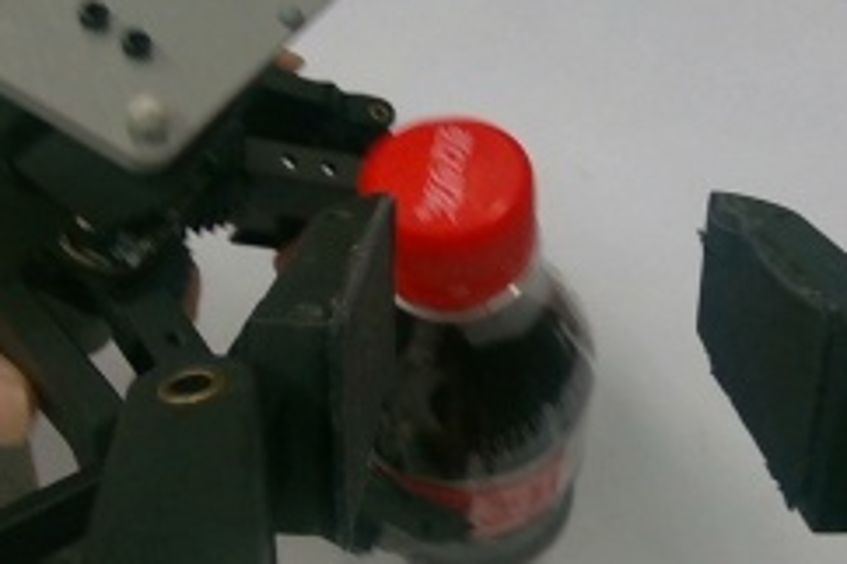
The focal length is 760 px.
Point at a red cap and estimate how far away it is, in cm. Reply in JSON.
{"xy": [449, 215], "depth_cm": 13.0}
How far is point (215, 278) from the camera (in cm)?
34.3
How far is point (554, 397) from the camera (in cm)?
16.1
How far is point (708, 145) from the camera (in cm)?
36.9
